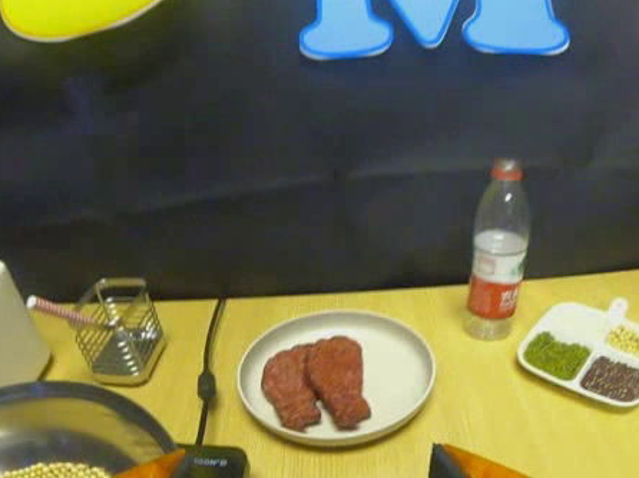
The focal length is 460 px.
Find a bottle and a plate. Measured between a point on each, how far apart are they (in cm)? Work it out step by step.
Bottle: at (500, 229), depth ≈ 45.4 cm
Plate: at (397, 358), depth ≈ 49.0 cm
Gap in the image plane ≈ 19.1 cm
Depth gap = 49.0 - 45.4 = 3.6 cm
Total distance = sqrt(gap in the image plane^2 + depth gap^2) = sqrt(19.1^2 + 3.6^2) = 19.4 cm
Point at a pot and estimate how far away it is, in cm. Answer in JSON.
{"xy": [35, 422], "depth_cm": 31.8}
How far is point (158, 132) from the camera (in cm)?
54.4
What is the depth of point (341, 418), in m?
0.41
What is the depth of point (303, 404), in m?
0.43
